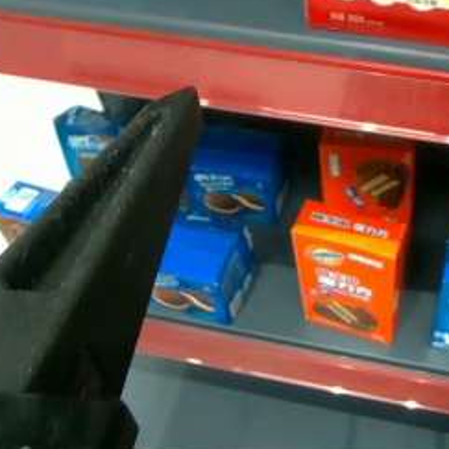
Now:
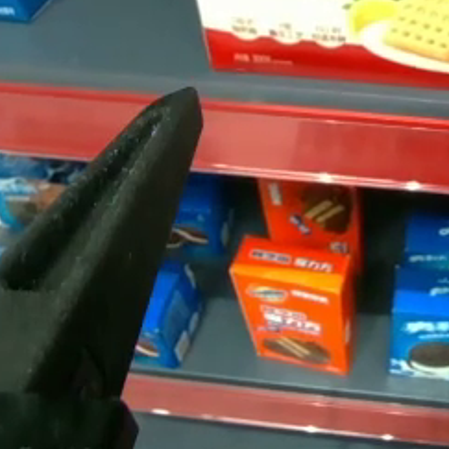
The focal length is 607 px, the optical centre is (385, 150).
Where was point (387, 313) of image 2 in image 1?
[436, 285]
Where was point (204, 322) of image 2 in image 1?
[256, 283]
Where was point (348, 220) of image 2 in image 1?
[402, 194]
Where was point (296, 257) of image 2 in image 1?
[355, 222]
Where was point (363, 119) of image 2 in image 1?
[447, 78]
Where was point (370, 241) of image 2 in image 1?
[421, 216]
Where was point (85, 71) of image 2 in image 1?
[194, 21]
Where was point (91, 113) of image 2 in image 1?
[196, 60]
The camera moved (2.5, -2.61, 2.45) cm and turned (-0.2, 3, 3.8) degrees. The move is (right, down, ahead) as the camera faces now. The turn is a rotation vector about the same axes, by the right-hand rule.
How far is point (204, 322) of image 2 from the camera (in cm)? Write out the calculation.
In image 1: (256, 283)
Lens distortion: small
Corrected for the turn = (256, 283) rotated by (0.2, -3, -3.8) degrees = (232, 292)
Disparity in y = 292 - 322 = -30 px
Pixels from centre = 292 - 150 = 142 px
Depth = (focal length * move down - pixels from centre * move ahead) / disparity = (607 * (-2.61) - 142 * 2.45) / (-30) = (-1584.27 - 347.9) / (-30) = -1932.17 / (-30) = 64.4 cm
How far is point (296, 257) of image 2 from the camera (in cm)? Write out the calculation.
In image 1: (355, 222)
Lens distortion: small
Corrected for the turn = (355, 222) rotated by (0.2, -3, -3.8) degrees = (328, 223)
Disparity in y = 223 - 257 = -34 px
Pixels from centre = 223 - 150 = 73 px
Depth = (focal length * move down - pixels from centre * move ahead) / disparity = (607 * (-2.61) - 73 * 2.45) / (-34) = (-1584.27 - 178.85) / (-34) = -1763.12 / (-34) = 51.9 cm
